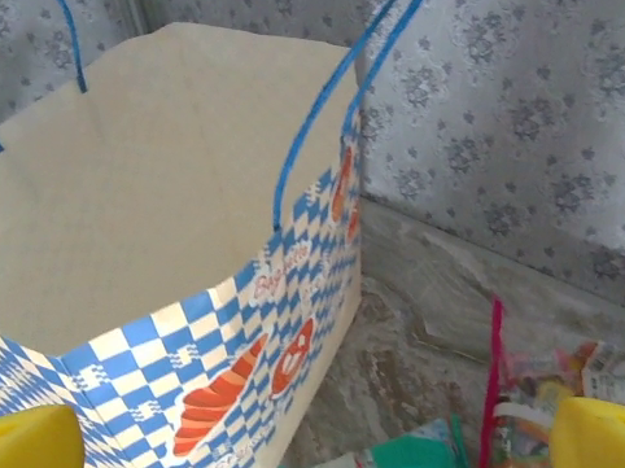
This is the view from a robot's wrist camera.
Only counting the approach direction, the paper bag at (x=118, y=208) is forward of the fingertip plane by 30.6 centimeters.
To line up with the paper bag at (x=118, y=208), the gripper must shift left.
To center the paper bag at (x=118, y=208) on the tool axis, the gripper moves 15.4 centimeters left and 8.0 centimeters down.
